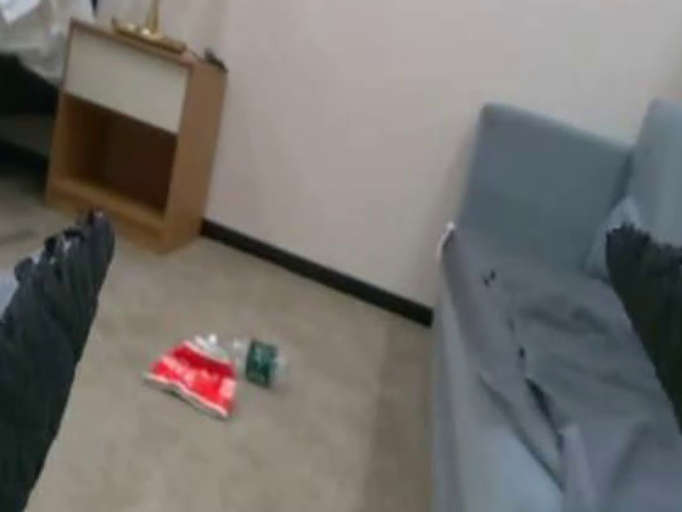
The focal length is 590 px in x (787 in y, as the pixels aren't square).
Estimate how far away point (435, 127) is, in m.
1.928
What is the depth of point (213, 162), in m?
2.064
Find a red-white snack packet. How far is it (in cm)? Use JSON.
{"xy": [191, 371], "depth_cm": 114.6}
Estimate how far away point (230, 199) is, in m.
2.072
